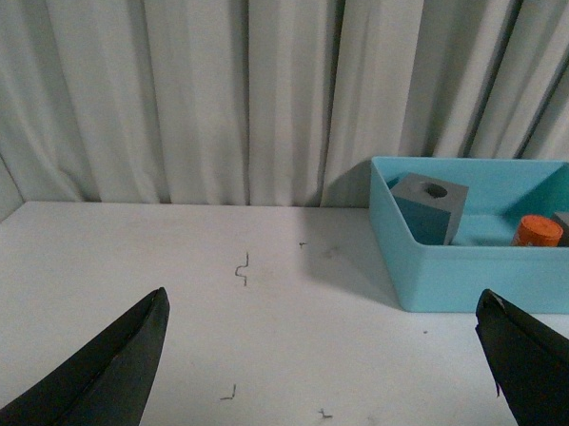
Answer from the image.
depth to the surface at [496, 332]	9 centimeters.
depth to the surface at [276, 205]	66 centimeters.
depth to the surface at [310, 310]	46 centimeters.
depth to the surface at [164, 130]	57 centimeters.
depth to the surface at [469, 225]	62 centimeters.
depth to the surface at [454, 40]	52 centimeters.
